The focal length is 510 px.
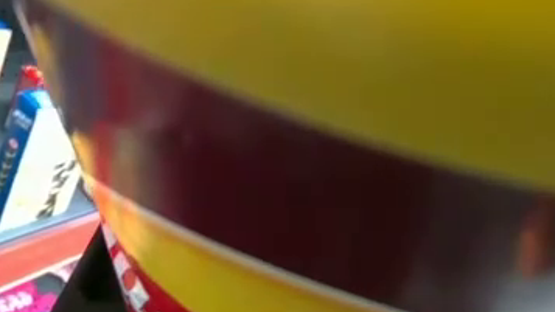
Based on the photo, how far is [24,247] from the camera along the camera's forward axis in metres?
0.460

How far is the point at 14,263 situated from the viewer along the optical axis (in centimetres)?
45.5

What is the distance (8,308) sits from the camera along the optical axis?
0.819 metres

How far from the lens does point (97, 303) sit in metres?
0.081

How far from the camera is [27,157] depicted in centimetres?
41.8

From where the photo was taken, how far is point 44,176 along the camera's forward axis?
452 millimetres

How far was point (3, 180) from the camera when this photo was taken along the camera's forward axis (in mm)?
428

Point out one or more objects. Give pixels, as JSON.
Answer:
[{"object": "yellow-lidded maroon crisp tube", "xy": [359, 197]}]
